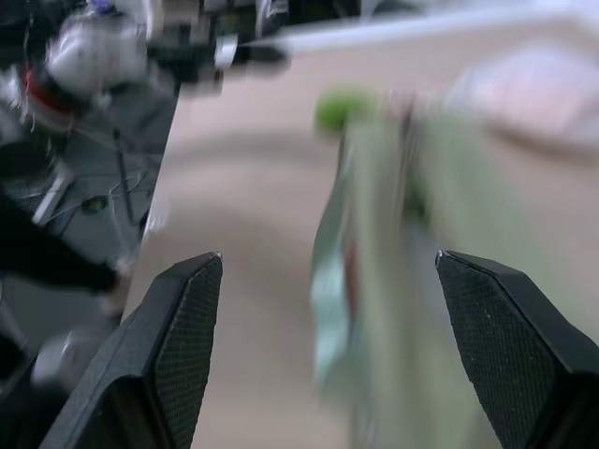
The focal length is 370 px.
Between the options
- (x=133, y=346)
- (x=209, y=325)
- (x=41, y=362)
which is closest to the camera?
(x=133, y=346)

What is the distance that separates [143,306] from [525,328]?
7.1 cm

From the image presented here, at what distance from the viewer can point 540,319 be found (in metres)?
0.066

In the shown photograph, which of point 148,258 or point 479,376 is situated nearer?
point 479,376

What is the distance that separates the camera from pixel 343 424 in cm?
23.8

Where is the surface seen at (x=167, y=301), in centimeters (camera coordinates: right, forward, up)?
(-2.4, 7.1, -1.5)

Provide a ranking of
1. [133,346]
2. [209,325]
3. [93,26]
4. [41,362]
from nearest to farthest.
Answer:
[133,346] → [209,325] → [93,26] → [41,362]

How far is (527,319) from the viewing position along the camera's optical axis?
0.066 m

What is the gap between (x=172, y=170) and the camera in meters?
0.485

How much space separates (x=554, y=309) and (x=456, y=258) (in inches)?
1.08

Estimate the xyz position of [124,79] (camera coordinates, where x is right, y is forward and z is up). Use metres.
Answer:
(-0.166, 0.359, 0.142)

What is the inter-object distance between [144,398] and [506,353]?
0.067m

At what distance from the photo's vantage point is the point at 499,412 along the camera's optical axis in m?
0.073

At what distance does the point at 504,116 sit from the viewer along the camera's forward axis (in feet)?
1.497

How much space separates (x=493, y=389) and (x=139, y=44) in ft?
1.270

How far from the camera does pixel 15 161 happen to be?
0.366 metres

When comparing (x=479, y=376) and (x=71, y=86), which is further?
(x=71, y=86)

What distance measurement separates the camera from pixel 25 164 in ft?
1.221

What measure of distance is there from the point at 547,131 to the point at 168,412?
50.2 centimetres

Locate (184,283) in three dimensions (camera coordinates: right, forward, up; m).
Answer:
(-0.022, 0.076, -0.012)

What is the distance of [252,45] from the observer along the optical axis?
1.164 feet

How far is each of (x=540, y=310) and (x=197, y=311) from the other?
0.223ft

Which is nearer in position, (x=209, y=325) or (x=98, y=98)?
(x=209, y=325)
